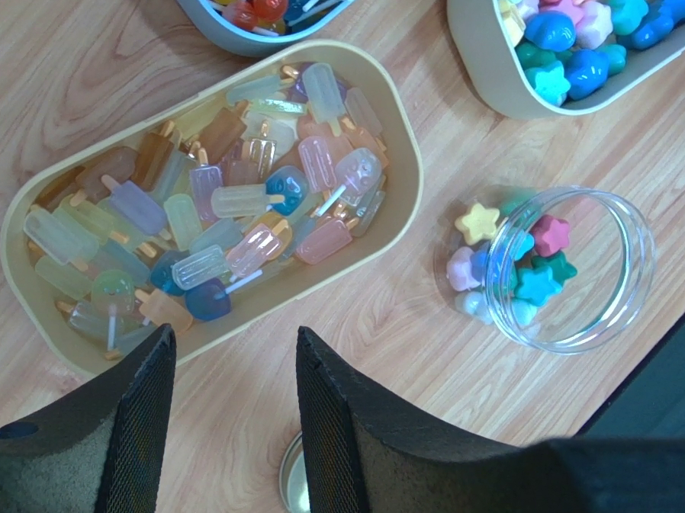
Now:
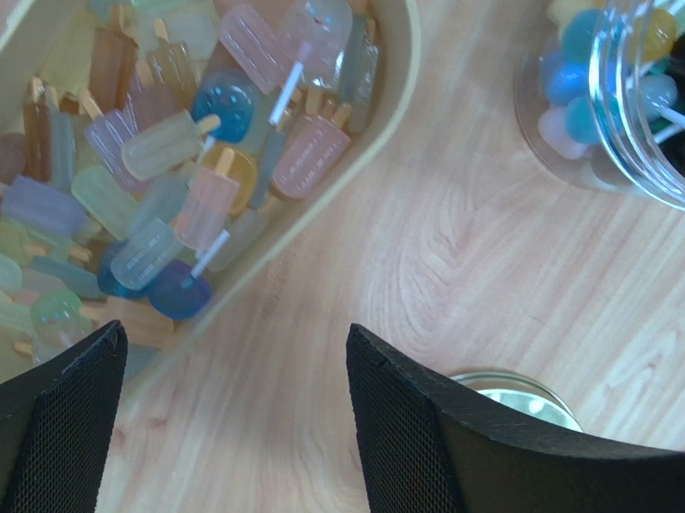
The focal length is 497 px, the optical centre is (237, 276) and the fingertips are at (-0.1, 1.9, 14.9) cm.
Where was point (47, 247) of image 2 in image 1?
[128, 237]
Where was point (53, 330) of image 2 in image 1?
[105, 301]
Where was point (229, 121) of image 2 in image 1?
[287, 202]
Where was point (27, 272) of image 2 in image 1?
[100, 250]
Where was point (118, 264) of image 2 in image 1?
[176, 267]
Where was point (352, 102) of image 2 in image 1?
[361, 218]
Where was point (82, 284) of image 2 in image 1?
[138, 273]
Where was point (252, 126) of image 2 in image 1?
[297, 209]
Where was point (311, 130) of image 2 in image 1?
[333, 226]
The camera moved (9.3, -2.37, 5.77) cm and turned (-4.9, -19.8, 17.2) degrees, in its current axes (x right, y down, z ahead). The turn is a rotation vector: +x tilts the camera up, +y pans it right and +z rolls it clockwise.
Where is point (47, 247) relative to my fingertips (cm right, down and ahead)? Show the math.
In image 1: (128, 237)
Lens distortion: small
Corrected for the turn = (128, 237) rotated by (4.9, 19.8, -17.2) degrees = (286, 203)
Parallax in x = 286 - 47 = 239 px
Pixels from centre = 286 - 237 = 49 px
Depth = (focal length * move right - pixels from centre * move ahead) / parallax = (497 * 9.3 - 49 * 5.77) / 239 = (4622.1 - 282.73) / 239 = 4339.37 / 239 = 18.2 cm
Right of the camera = (x - centre x) * depth / focal length = (47 - 237) * 18.2 / 497 = -7.0 cm
Down from the camera = (y - centre y) * depth / focal length = (247 - 276) * 18.2 / 497 = -1.1 cm
Offset = (right, down, depth) - fingertips = (-7.0, -1.1, 18.2) - (-0.1, 1.9, 14.9) = (-6.9, -3.0, 3.3) cm
Would closing now pinch that exact spot? no
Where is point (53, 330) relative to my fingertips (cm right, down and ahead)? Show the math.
In image 1: (105, 301)
Lens distortion: small
Corrected for the turn = (105, 301) rotated by (4.9, 19.8, -17.2) degrees = (284, 270)
Parallax in x = 284 - 53 = 231 px
Pixels from centre = 284 - 237 = 47 px
Depth = (focal length * move right - pixels from centre * move ahead) / parallax = (497 * 9.3 - 47 * 5.77) / 231 = (4622.1 - 271.19) / 231 = 4350.91 / 231 = 18.8 cm
Right of the camera = (x - centre x) * depth / focal length = (53 - 237) * 18.8 / 497 = -7.0 cm
Down from the camera = (y - centre y) * depth / focal length = (330 - 276) * 18.8 / 497 = 2.0 cm
Offset = (right, down, depth) - fingertips = (-7.0, 2.0, 18.8) - (-0.1, 1.9, 14.9) = (-6.9, 0.1, 3.9) cm
Would closing now pinch that exact spot? no
